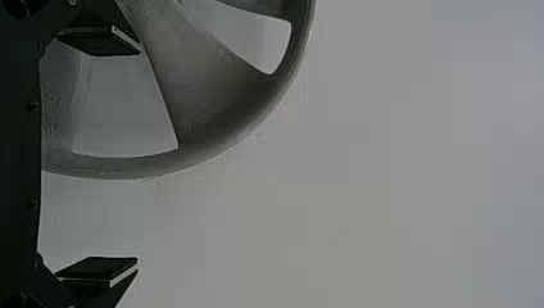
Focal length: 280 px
**Question:** How far from the camera would you say the spot at pixel 335,155 is? Round it.
**Answer:** 30 cm

**Question:** Tell me how far it is between the wheel at pixel 205,90 and the spot at pixel 284,143. Round it.
**Answer:** 11 cm

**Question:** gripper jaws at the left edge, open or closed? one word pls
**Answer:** Open

**Question:** Depth estimate for the wheel at pixel 205,90, please. Round it.
**Answer:** 20 cm

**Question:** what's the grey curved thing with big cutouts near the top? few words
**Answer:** a spoked wheel, partly in view

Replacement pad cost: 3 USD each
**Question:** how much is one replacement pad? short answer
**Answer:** 3 USD

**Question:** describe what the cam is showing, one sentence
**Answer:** A grey spoked wheel is partly in view at the upper left against a plain grey background, with black gripper parts along the left edge.

**Question:** Which is closer: the spot at pixel 193,137, the spot at pixel 280,238?
**Answer:** the spot at pixel 193,137

